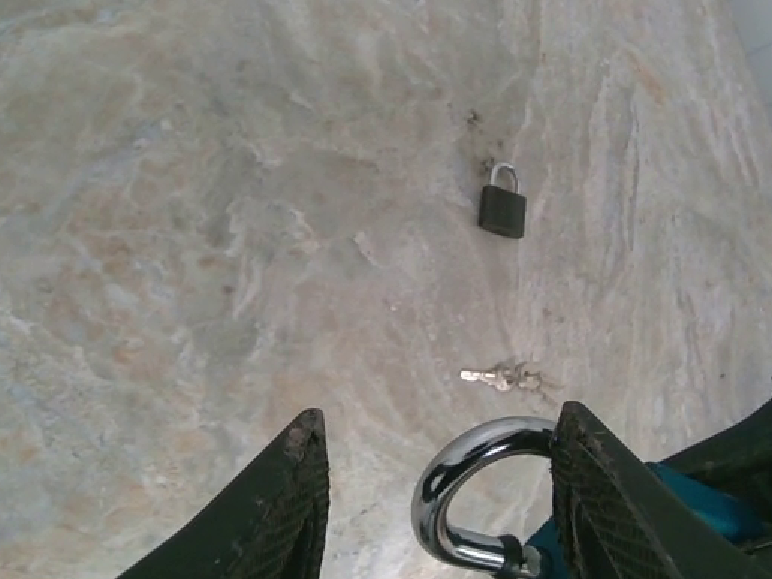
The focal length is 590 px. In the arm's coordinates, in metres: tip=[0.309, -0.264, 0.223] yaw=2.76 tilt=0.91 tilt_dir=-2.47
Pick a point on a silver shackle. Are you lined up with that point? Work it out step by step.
Silver shackle: pixel (500, 555)
Spot straight below the gripper: (193, 414)
Error right in the image ≈ 0.018 m
Error up in the image ≈ -0.022 m
Image right, in the arm's axes = (cos(yaw), sin(yaw)) = (cos(2.76), sin(2.76)) = (-0.928, 0.372)
Image up, in the arm's axes = (-sin(yaw), cos(yaw)) = (-0.372, -0.928)
Move = error right × image right + error up × image up = 0.018 × (-0.928, 0.372) + (-0.022) × (-0.372, -0.928) = (-0.009, 0.027) m
Target = tip + move = (0.309, -0.264) + (-0.009, 0.027) = (0.300, -0.237) m
Length of the move = √((-0.009)² + 0.027²) = 0.028 m
Lined up (within 0.02 m)? 0.028 ≥ 0.02, so no
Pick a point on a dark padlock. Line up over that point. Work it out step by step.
Dark padlock: pixel (500, 207)
Spot straight below the gripper: (193, 414)
Error right in the image ≈ 0.173 m
Error up in the image ≈ 0.127 m
Image right, in the arm's axes = (cos(yaw), sin(yaw)) = (cos(2.76), sin(2.76)) = (-0.928, 0.372)
Image up, in the arm's axes = (-sin(yaw), cos(yaw)) = (-0.372, -0.928)
Move = error right × image right + error up × image up = 0.173 × (-0.928, 0.372) + 0.127 × (-0.372, -0.928) = (-0.208, -0.054) m
Target = tip + move = (0.309, -0.264) + (-0.208, -0.054) = (0.101, -0.318) m
Length of the move = √((-0.208)² + (-0.054)²) = 0.215 m
Lined up to begin with (within 0.02 m)? 0.215 ≥ 0.02, so no
